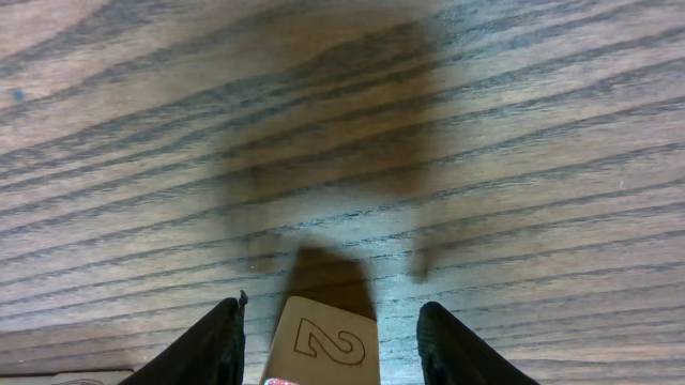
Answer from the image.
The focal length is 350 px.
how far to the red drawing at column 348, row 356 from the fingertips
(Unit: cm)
Around 1.1cm to the red drawing at column 348, row 356.
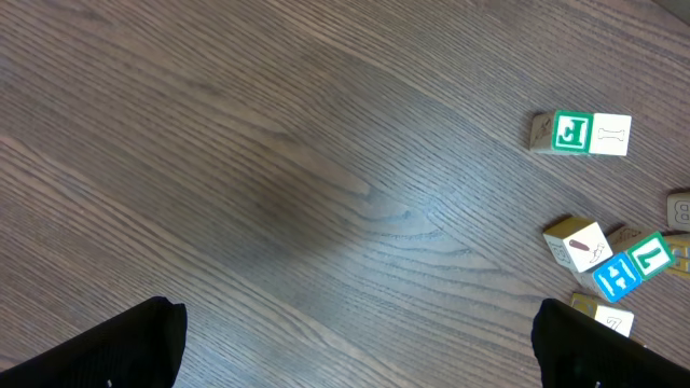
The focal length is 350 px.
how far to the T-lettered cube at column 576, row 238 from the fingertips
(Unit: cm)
Around 25.0cm to the T-lettered cube at column 576, row 238.
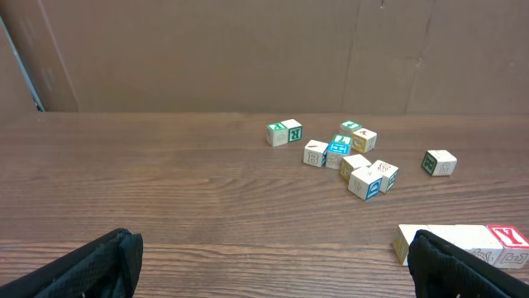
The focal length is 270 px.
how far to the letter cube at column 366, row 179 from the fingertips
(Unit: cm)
Around 28.4cm to the letter cube at column 366, row 179.
